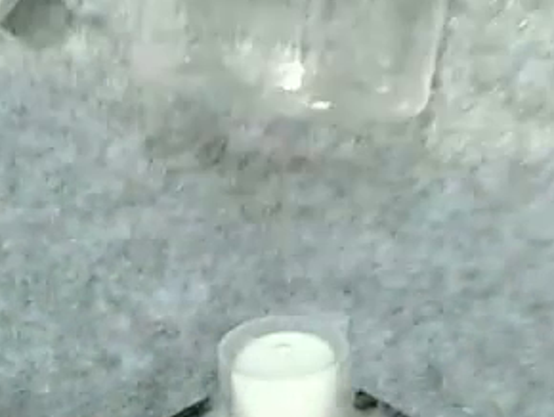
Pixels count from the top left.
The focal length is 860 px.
depth from camera for the surface at (297, 366)
I need it in cm. Answer in JSON.
=> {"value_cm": 11.9}
Tell me how far it is between the surface at (243, 129) and the surface at (20, 60). I need it in cm. Answer in JSON.
=> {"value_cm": 3.8}
Tell me if the surface at (73, 2) is beyond 9.3 cm from the camera. Answer in JSON.
=> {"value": true}
Find the distance between the surface at (20, 60) and the camera. I need it in cm. Answer in JSON.
=> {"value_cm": 14.4}
